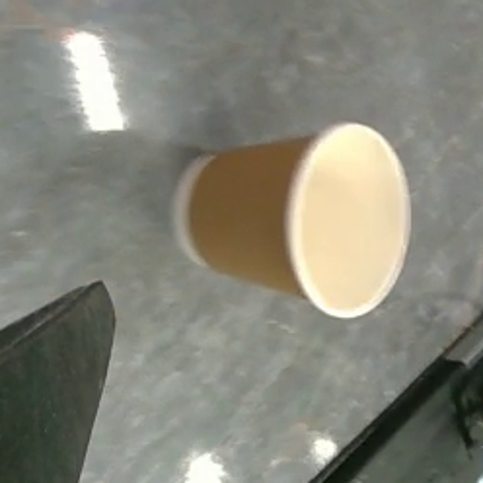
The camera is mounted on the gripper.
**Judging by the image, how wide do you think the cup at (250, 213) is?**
About 75 mm

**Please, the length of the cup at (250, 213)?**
About 116 mm

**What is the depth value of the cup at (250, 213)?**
About 341 mm

